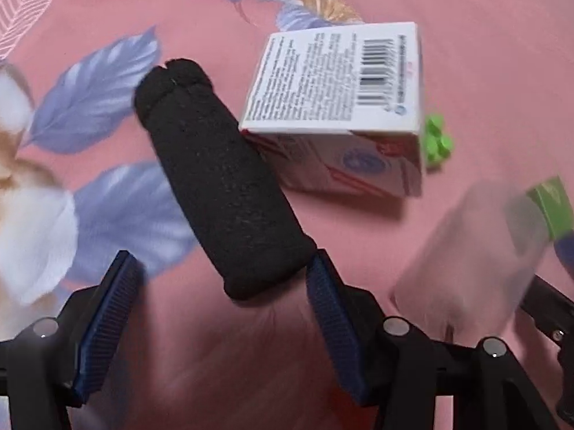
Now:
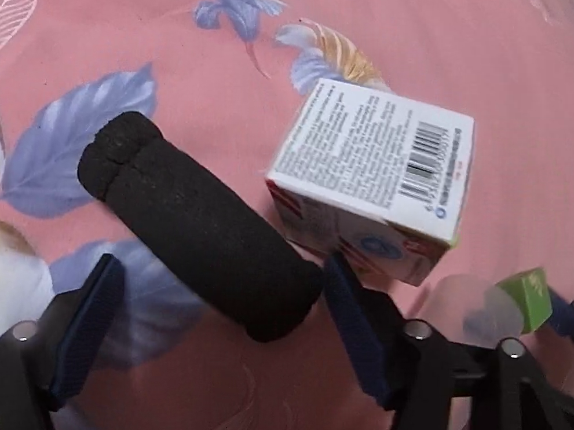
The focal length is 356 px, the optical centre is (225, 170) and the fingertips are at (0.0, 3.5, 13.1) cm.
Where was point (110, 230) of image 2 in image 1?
[126, 156]
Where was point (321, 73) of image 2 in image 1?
[303, 18]
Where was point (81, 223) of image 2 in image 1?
[101, 154]
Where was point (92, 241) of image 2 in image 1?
[110, 168]
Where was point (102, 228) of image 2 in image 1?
[119, 156]
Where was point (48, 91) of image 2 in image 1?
[68, 58]
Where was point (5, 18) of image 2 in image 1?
[26, 10]
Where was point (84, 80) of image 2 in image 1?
[98, 46]
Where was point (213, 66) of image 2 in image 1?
[207, 23]
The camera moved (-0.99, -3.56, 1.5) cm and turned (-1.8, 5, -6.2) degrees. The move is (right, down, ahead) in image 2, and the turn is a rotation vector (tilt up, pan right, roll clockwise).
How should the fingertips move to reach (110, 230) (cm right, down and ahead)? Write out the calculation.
Match in image 1: (126, 156)
Lens distortion: small
Corrected for the turn = (126, 156) rotated by (1.8, -5, 6.2) degrees = (94, 132)
Disparity in y = 132 − 230 = -98 px
Pixels from centre = 132 − 170 = -38 px
Depth = (focal length × move down − pixels from centre × move ahead) / disparity = (356 × (-3.56) − (-38) × 1.5) / (-98) = (-1267.36 − (-57)) / (-98) = -1210.36 / (-98) = 12.4 cm
Right of the camera ≈ -4.2 cm
Down from the camera ≈ 2.1 cm
From the fingertips = (right, down, depth) − fingertips = (-4.2, 2.1, 12.4) − (0.0, 3.5, 13.1) = (-4.2, -1.4, -0.7) cm
If I closed now, would that point be between the fingertips? maybe
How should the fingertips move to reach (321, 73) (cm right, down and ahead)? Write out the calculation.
Match in image 1: (303, 18)
Lens distortion: too large to triangulate
Depth ≈ 16.2 cm
Right of the camera ≈ 4.6 cm
Down from the camera ≈ -4.7 cm
From the fingertips = (right, down, depth) − fingertips = (4.6, -4.7, 16.2) − (0.0, 3.5, 13.1) = (4.6, -8.2, 3.1) cm
If I closed now, would that point be between the fingertips? no
